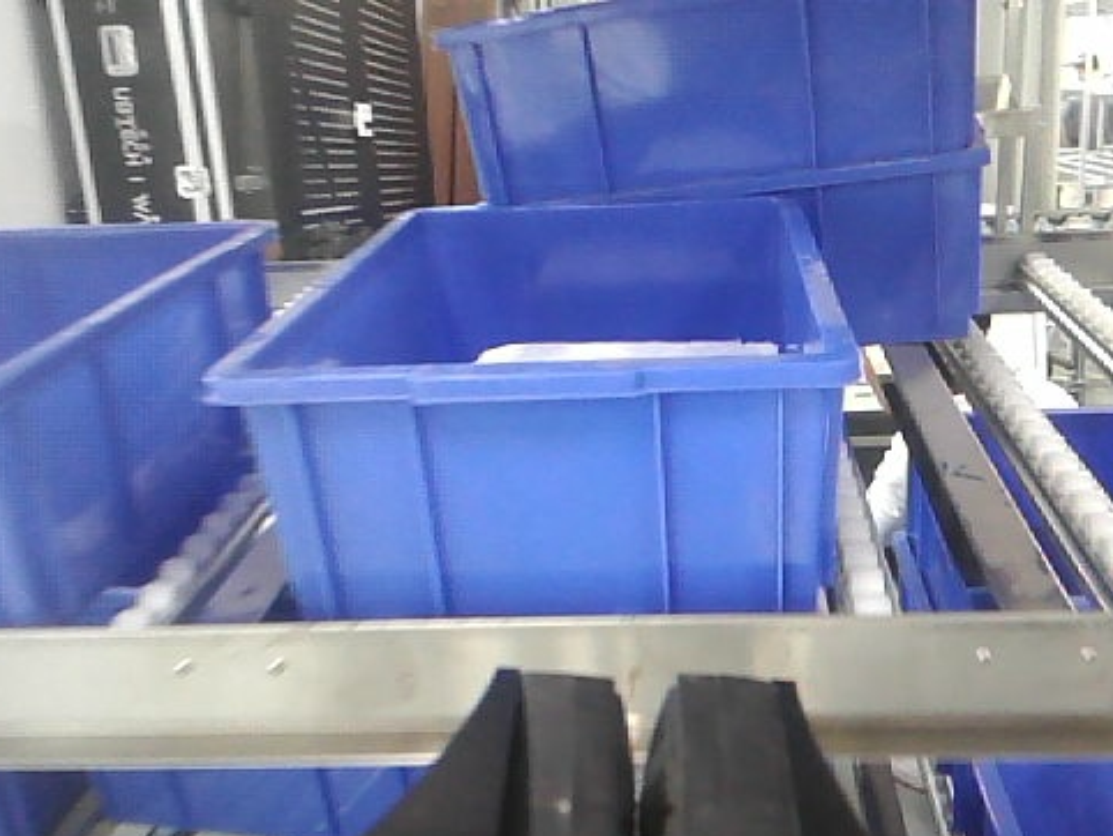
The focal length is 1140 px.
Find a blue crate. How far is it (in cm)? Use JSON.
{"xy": [442, 483], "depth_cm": 64.4}
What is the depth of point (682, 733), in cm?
10.6
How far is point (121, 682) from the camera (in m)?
0.641
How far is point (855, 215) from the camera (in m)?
1.062
